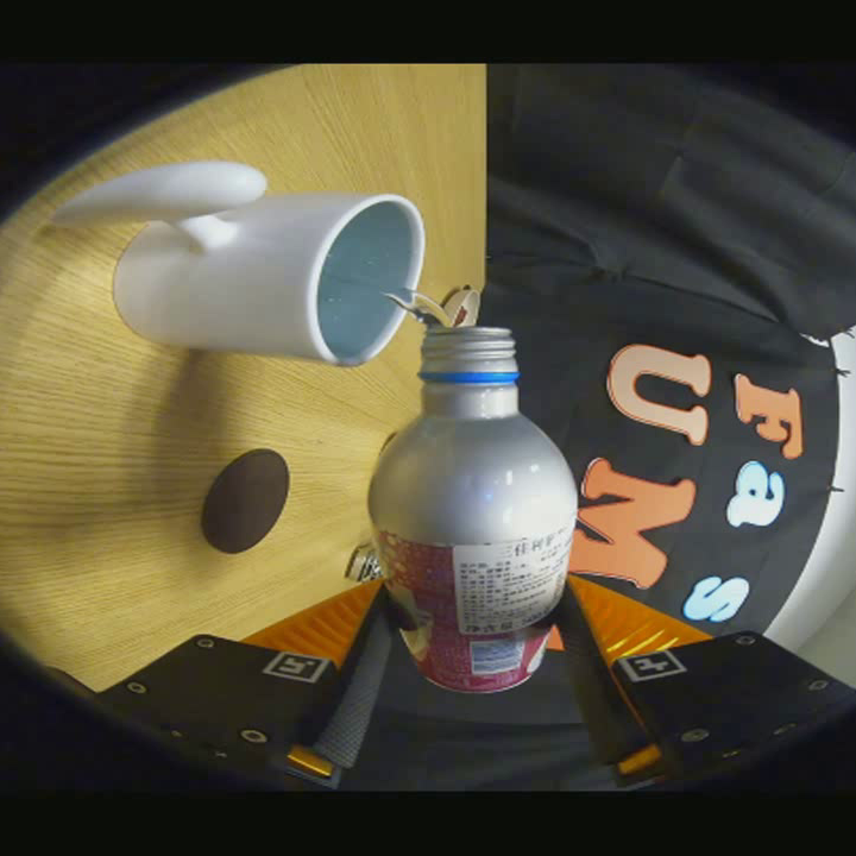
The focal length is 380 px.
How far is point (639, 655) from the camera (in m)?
0.072
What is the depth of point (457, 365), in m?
0.101
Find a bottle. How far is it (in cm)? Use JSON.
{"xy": [473, 499], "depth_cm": 9.5}
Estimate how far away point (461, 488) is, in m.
0.096
